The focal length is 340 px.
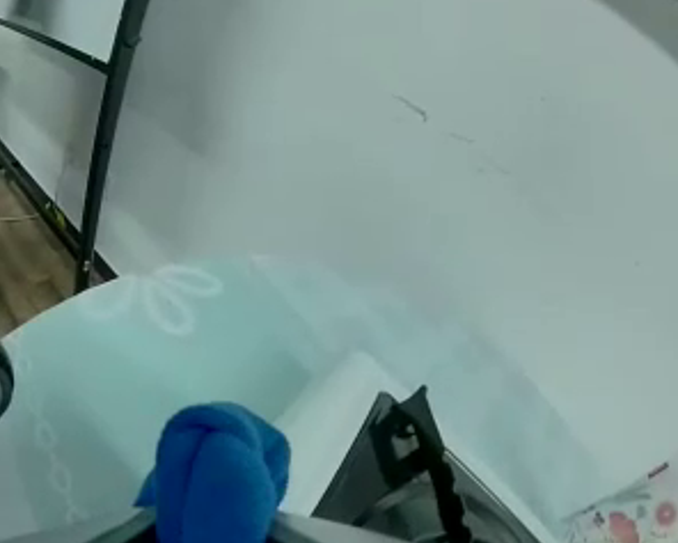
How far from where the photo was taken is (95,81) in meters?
0.915

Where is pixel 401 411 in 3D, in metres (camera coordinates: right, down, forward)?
(0.037, 0.074, 0.185)

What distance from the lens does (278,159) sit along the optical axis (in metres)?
0.749

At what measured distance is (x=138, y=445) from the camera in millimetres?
159

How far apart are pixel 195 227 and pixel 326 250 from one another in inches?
14.76

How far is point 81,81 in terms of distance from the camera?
0.941 metres

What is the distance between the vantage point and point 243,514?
0.068 meters

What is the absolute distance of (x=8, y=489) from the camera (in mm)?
94

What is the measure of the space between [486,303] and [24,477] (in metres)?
0.691

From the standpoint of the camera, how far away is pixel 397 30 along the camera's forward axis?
61.1 centimetres

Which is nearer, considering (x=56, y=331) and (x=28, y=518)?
(x=28, y=518)

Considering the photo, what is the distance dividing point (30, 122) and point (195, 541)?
6.081 ft

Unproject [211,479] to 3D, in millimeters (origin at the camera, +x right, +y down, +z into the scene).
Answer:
(-29, 52, 72)

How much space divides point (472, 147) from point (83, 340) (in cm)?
64.1

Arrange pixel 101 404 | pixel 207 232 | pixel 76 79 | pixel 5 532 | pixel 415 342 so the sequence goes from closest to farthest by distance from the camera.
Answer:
pixel 5 532 < pixel 101 404 < pixel 415 342 < pixel 207 232 < pixel 76 79

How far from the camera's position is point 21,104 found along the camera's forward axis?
44.54 inches

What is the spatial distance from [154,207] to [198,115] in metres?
0.305

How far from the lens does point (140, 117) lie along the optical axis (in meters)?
0.871

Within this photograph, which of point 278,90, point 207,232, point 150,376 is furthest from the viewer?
point 207,232

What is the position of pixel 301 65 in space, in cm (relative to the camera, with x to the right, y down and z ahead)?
(-5.4, -42.3, 68.7)

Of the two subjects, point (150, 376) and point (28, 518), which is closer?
point (28, 518)

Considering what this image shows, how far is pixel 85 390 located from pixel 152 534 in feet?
0.466

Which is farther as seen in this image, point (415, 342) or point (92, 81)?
point (92, 81)
